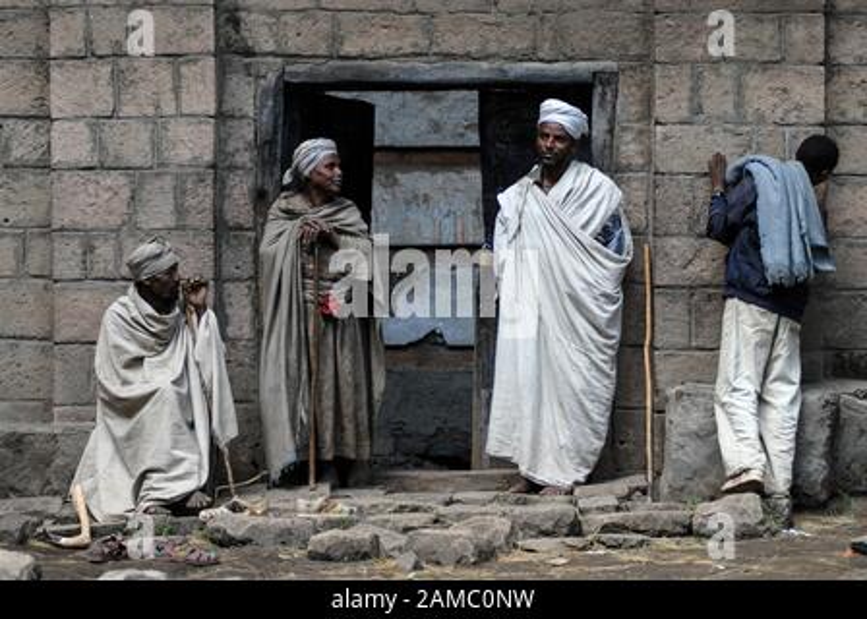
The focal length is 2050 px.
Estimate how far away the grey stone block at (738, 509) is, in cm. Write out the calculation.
Endpoints: (691, 522), (766, 514)
True size: about 35.7 cm
Size in the image = sqrt((766 - 691)^2 + (522 - 514)^2) = 75 px
Distance from the camera = focal length * true size / size in the image = 2050 * 35.7 / 75 = 975.8 cm
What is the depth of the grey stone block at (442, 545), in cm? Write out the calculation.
Endpoints: (406, 546), (477, 548)
True size: about 31.7 cm
Size in the image = sqrt((477 - 406)^2 + (548 - 546)^2) = 71 px
Distance from the camera = focal length * true size / size in the image = 2050 * 31.7 / 71 = 915.3 cm
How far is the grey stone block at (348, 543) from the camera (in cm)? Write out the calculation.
Endpoints: (307, 545), (381, 545)
True size: about 33.4 cm
Size in the image = 381 - 307 = 74 px
Distance from the camera = focal length * true size / size in the image = 2050 * 33.4 / 74 = 925.3 cm
